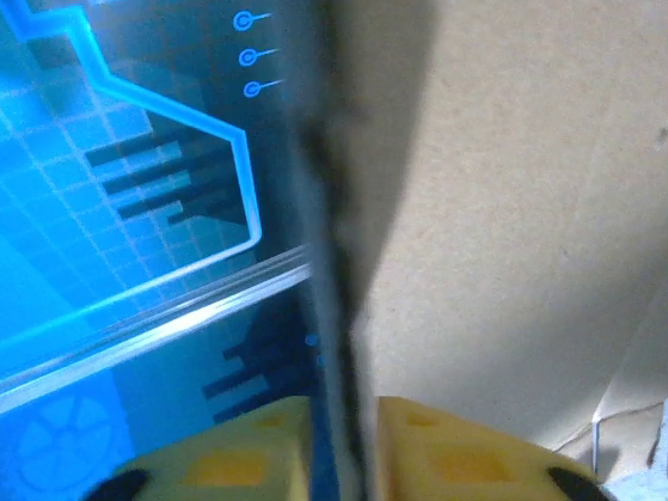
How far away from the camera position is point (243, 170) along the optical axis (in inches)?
21.77

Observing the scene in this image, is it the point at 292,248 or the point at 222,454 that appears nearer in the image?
the point at 222,454

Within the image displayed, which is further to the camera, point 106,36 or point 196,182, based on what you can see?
point 196,182

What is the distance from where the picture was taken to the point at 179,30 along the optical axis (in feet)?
1.271

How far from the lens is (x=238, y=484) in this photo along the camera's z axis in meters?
0.064

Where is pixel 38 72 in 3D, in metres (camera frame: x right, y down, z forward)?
(-0.231, -0.139, 0.363)

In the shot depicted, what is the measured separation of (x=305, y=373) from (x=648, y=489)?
0.430 m

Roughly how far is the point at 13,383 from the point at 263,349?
1.102 ft

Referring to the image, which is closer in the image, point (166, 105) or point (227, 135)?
point (166, 105)

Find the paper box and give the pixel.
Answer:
[551, 135]

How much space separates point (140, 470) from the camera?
64 millimetres

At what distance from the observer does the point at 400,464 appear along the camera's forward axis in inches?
2.57

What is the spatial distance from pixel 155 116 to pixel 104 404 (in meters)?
0.421

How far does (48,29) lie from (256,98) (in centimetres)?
19.0

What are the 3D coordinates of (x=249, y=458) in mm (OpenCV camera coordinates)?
(-13, 32, 71)

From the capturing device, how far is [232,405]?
25.55 inches

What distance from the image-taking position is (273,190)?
1.998 feet

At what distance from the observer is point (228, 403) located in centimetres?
65.1
